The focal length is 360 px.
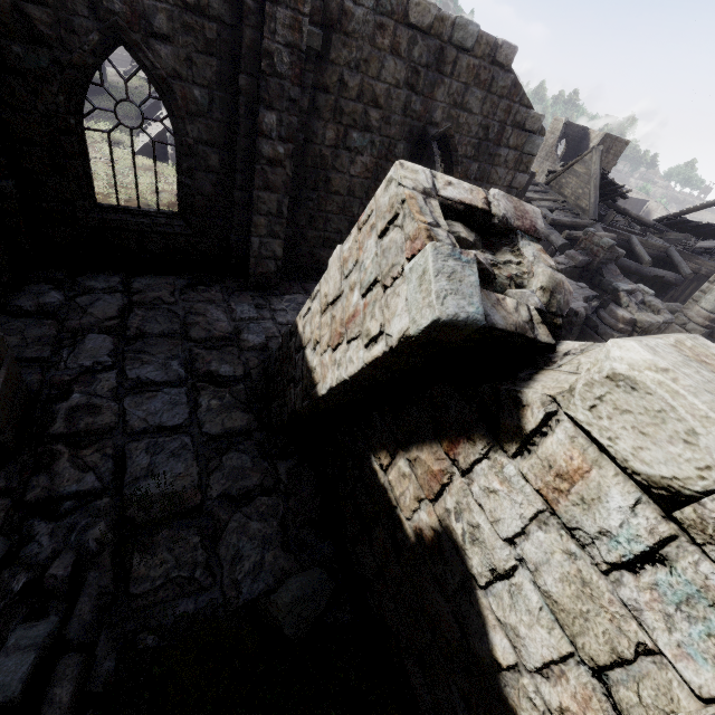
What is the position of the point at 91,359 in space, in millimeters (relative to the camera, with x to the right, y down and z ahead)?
(-4338, 27, 5820)

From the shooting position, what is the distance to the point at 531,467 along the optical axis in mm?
2051

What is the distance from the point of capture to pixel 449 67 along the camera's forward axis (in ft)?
25.7

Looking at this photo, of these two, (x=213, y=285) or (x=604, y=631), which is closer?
(x=604, y=631)

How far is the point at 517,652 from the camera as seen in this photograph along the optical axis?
2.25 metres

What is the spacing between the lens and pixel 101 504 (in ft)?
14.0

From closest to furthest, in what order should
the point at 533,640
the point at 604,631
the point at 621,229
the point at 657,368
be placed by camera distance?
the point at 657,368
the point at 604,631
the point at 533,640
the point at 621,229

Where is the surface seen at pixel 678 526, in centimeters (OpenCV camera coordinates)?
(132, 69, 147)

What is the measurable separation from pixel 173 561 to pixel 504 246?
15.3 ft

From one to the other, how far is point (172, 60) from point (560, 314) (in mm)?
7478

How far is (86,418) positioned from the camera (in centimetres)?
503

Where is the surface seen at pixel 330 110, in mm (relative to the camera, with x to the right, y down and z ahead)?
(-573, -5181, 7484)

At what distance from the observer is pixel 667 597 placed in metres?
1.52

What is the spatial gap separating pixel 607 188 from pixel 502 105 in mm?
20873

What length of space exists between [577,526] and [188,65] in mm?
8413

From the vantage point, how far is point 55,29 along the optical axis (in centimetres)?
538

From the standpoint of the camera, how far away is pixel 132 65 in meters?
34.0

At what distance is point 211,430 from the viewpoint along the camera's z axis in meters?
5.38

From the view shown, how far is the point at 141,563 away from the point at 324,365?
3043mm

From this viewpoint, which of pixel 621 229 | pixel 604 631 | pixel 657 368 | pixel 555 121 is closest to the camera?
pixel 657 368

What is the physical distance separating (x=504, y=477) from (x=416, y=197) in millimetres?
1870

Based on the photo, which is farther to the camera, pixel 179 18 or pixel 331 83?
pixel 331 83
